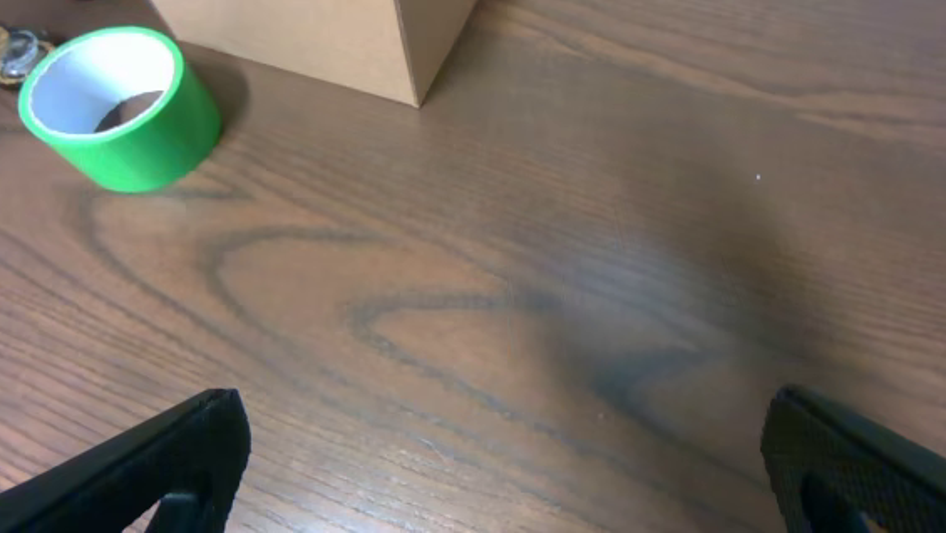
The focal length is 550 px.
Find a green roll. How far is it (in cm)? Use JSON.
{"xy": [123, 64], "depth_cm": 34.1}
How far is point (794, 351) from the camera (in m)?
0.288
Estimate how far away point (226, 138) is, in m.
0.347
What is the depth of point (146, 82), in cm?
35.8
